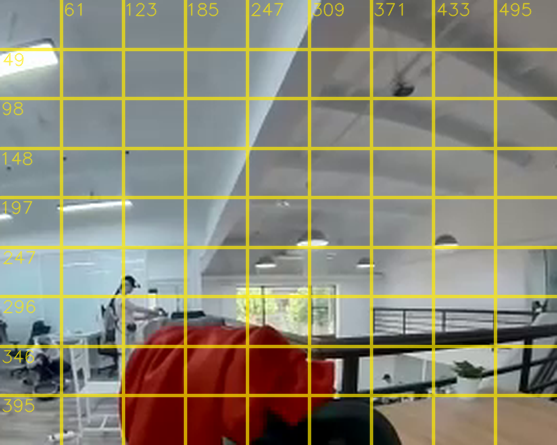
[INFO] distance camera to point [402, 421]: 0.89 metres
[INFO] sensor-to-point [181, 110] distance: 4.01 metres
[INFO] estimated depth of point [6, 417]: 1.75 metres
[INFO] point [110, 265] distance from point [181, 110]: 3.33 metres
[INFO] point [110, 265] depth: 5.20 metres
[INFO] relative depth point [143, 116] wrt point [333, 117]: -0.59 metres
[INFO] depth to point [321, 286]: 7.04 metres
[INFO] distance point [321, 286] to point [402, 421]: 6.23 metres
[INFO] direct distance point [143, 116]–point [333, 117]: 2.64 metres
